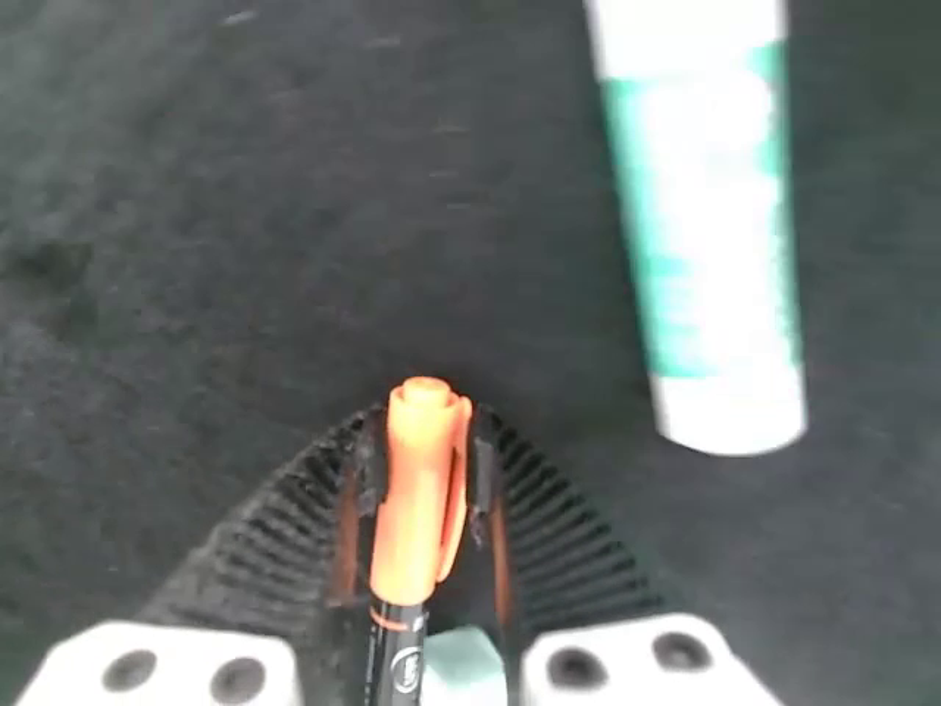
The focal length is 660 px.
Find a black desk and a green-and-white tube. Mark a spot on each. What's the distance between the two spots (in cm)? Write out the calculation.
Black desk: at (222, 222), depth ≈ 11.6 cm
Green-and-white tube: at (706, 222), depth ≈ 10.7 cm
Gap in the image plane ≈ 8.1 cm
Depth gap = 11.6 − 10.7 = 0.9 cm
Distance = √(gap in the image plane² + depth gap²) = √(8.1² + 0.9²) = 8.1 cm
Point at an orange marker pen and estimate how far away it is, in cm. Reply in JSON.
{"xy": [403, 528], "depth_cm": 12.2}
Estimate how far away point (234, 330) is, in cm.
12.2
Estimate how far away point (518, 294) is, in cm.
12.0
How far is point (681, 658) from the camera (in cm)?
8.0
